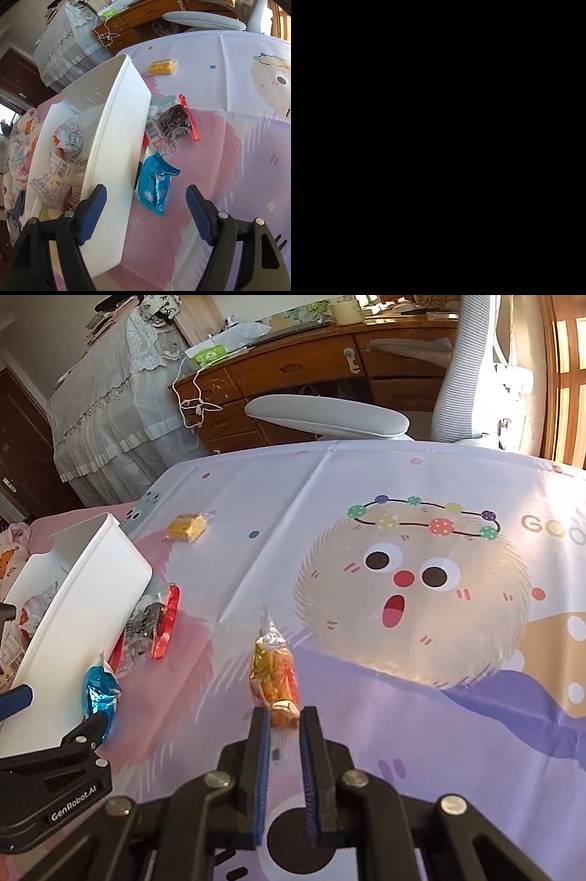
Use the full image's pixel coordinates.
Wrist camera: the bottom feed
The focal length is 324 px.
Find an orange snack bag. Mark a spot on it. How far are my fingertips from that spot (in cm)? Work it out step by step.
Where the fingertips would meet: at (286, 722), depth ≈ 12.9 cm
Orange snack bag: at (274, 676), depth ≈ 14.2 cm
Ahead = object depth - fingertip depth = 14.2 - 12.9 = 1.3 cm
Right of the fingertips ≈ -0.5 cm
Down from the fingertips ≈ -1.8 cm
Total distance = sqrt(ahead^2 + right^2 + down^2) = sqrt(1.3^2 + (-0.5)^2 + (-1.8)^2) = 2.3 cm
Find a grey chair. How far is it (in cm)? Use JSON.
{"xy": [330, 418], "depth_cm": 33.7}
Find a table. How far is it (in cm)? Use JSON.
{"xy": [387, 692], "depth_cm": 17.8}
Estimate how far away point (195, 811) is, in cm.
6.7
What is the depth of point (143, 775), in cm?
21.1
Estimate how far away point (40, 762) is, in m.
0.126
